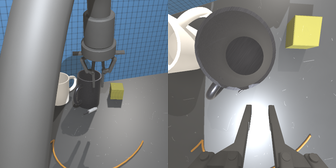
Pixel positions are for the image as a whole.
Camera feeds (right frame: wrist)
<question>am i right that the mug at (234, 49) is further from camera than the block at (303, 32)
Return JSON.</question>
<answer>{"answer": true}</answer>
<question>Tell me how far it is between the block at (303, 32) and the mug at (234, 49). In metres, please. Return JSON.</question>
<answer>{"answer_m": 0.115}</answer>
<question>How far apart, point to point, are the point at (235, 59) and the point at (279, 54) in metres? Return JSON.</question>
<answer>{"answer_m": 0.083}</answer>
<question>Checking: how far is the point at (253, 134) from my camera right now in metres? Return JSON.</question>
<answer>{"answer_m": 0.231}</answer>
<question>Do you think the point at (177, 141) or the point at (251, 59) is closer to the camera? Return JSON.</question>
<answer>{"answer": "point at (251, 59)"}</answer>
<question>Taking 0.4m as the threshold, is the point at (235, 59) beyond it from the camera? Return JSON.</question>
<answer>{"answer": false}</answer>
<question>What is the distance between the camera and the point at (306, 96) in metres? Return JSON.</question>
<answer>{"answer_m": 0.211}</answer>
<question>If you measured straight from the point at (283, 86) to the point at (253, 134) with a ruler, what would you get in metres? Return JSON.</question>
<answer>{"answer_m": 0.121}</answer>
